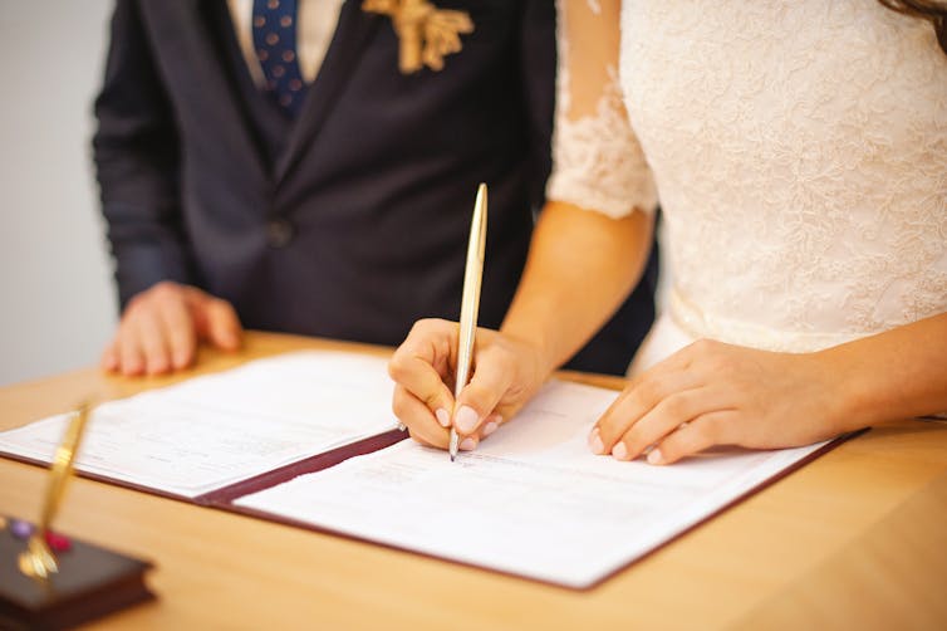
[request] In terms of depth, which comes first from the camera: the spot at (739, 133) or the document near (526, 493)?
[reply] The document near (526, 493) is in front.
[request] How far does the gold pen near (470, 299) lie from the point of view of this shot?
[reply] Estimated at 0.852 meters.
[request] Guess how far the spot at (801, 98) is from the lens.
[reply] 0.917 meters.
[request] How far is the spot at (766, 499) from me, looking through this camera?
[reply] Around 0.769 meters.
